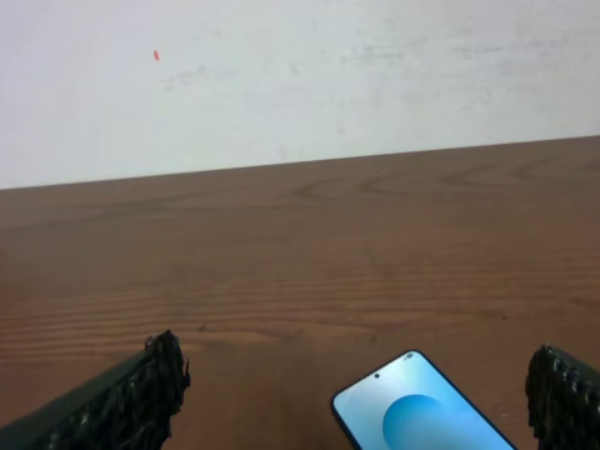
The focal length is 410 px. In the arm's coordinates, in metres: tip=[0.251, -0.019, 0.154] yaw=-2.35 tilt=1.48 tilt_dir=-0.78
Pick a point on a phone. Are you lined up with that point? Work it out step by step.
Phone: at (404, 410)
Where the gripper would land if it went straight down: below the image
Gap right in the image ≈ 0.022 m
Gap up in the image ≈ 0.091 m
Image right, in the arm's axes = (cos(yaw), sin(yaw)) = (cos(-2.35), sin(-2.35)) = (-0.703, -0.711)
Image up, in the arm's axes = (-sin(yaw), cos(yaw)) = (0.711, -0.703)
Move = gap right × image right + gap up × image up = 0.022 × (-0.703, -0.711) + 0.091 × (0.711, -0.703) = (0.049, -0.080) m
Target = tip + move = (0.251, -0.019) + (0.049, -0.080) = (0.300, -0.099) m
Distance to move = √(0.049² + (-0.080)²) = 0.094 m
Lined up (within 0.02 m)? 0.094 ≥ 0.02, so no
